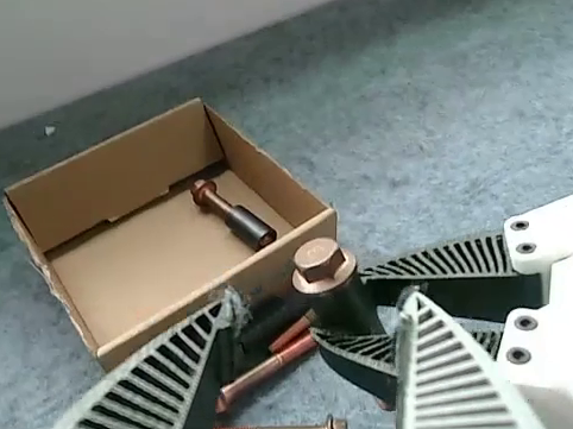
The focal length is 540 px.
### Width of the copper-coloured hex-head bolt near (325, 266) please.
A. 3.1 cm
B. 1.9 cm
B. 1.9 cm

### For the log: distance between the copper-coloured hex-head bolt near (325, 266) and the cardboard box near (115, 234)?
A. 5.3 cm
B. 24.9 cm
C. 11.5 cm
B. 24.9 cm

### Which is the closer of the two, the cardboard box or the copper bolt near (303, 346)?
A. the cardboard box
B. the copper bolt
B. the copper bolt

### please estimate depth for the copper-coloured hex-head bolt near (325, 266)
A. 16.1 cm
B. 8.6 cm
A. 16.1 cm

